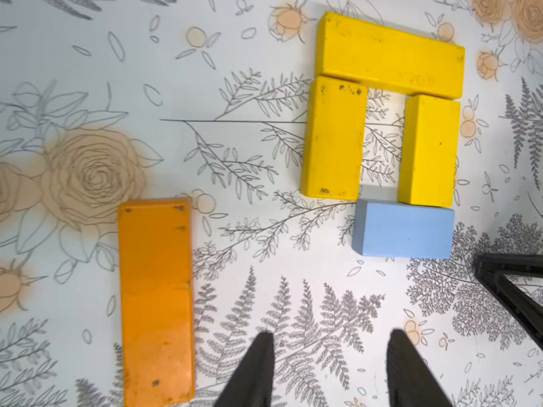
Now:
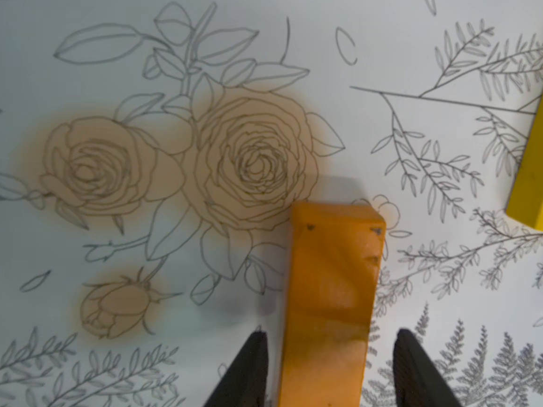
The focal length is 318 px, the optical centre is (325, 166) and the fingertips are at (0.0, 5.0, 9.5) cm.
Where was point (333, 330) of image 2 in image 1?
[158, 286]
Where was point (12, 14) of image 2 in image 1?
out of view
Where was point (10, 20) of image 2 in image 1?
out of view
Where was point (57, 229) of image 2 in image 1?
out of view
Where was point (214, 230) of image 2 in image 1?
[68, 227]
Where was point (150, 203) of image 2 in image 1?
[17, 212]
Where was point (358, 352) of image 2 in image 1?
[182, 300]
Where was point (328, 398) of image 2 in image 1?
[163, 339]
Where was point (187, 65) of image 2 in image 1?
[38, 118]
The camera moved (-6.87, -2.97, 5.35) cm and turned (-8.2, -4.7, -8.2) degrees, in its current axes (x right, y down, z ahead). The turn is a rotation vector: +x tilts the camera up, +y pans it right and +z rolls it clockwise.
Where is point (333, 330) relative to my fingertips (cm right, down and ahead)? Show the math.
Same point in image 1: (158, 286)
Lens distortion: small
Corrected for the turn = (158, 286) rotated by (8.2, 4.7, 8.2) degrees = (184, 212)
Parallax in x = 184 − 333 = -149 px
Pixels from centre = 184 − 325 = -141 px
Depth = (focal length × move right − pixels from centre × move ahead) ÷ parallax = (318 × (-6.87) − (-141) × 5.35) ÷ (-149) = (-2184.66 − (-754.35)) ÷ (-149) = -1430.31 ÷ (-149) = 9.6 cm
Right of the camera ≈ 0.2 cm
Down from the camera ≈ 4.7 cm
From the fingertips = (right, down, depth) − fingertips = (0.2, 4.7, 9.6) − (0.0, 5.0, 9.5) = (0.2, -0.3, 0.1) cm
Is that point where the fingertips would close? yes
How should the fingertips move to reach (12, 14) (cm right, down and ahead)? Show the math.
Same point in image 1: out of view, so can't triangulate
Estimated depth ≈ 7.5 cm
Right of the camera ≈ -7.5 cm
Down from the camera ≈ -3.4 cm
From the fingertips = (right, down, depth) − fingertips = (-7.5, -3.4, 7.5) − (0.0, 5.0, 9.5) = (-7.5, -8.4, -2.0) cm
Is that point where the fingertips would close? no
